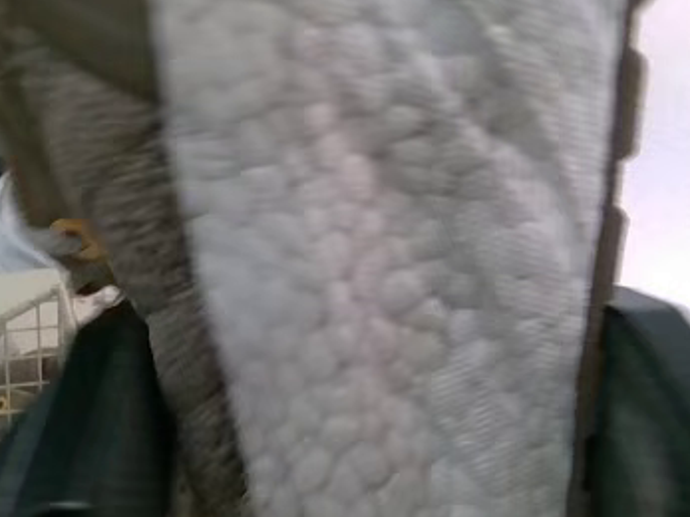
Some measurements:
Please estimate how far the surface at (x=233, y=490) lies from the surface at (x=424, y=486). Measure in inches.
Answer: About 0.8 inches.
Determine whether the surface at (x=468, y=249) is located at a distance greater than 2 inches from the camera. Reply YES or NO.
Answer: YES
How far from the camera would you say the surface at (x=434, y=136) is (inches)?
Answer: About 2.8 inches from the camera.
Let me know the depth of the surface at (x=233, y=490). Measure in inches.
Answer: Estimated at 3.2 inches.
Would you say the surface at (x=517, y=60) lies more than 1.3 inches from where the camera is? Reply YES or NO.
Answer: YES
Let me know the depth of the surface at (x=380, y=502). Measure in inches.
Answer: 3.1 inches.
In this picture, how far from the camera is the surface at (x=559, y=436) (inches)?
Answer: I'd say 3.2 inches.
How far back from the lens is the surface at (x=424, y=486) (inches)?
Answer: 3.1 inches, roughly.
